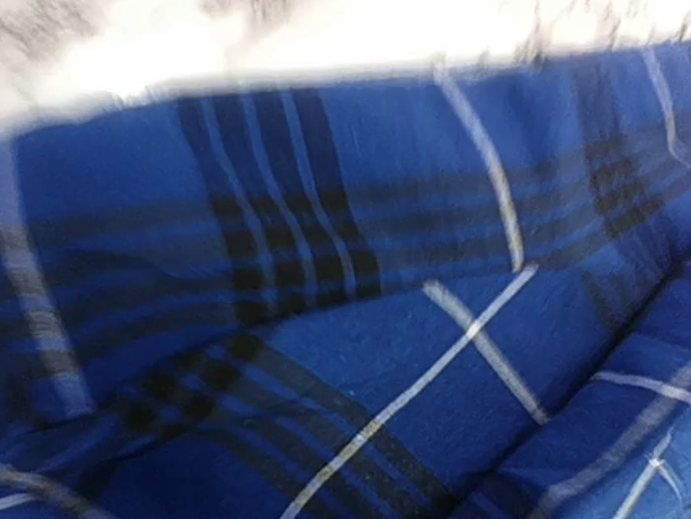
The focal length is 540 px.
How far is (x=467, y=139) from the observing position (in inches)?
6.02

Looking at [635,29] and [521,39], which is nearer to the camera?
[521,39]

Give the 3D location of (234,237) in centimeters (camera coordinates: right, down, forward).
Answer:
(-2.6, -0.5, 12.5)

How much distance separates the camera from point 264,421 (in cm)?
13.6

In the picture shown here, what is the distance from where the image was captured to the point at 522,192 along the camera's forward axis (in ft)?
0.510

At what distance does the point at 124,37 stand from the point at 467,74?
104mm

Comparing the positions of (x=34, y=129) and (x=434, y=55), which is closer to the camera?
(x=34, y=129)

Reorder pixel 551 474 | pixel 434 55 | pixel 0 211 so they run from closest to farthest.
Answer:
pixel 0 211 → pixel 551 474 → pixel 434 55

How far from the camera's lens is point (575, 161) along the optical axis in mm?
165

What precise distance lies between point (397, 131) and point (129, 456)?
0.367 ft

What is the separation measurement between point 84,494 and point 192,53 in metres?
0.124

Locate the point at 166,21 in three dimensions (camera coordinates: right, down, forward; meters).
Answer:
(-0.052, -0.069, 0.142)

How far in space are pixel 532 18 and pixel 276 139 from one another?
0.400 ft

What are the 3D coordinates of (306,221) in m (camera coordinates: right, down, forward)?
(-0.009, -0.009, 0.133)

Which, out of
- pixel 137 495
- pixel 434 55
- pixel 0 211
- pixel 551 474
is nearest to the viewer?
pixel 0 211

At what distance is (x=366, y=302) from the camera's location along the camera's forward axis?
0.455 ft

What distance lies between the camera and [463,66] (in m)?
0.177

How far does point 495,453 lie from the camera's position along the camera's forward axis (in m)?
0.157

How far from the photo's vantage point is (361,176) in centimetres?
14.0

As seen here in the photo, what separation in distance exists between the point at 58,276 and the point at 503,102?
134mm

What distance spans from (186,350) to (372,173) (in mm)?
65

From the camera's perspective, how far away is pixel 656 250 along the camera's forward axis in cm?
18.4
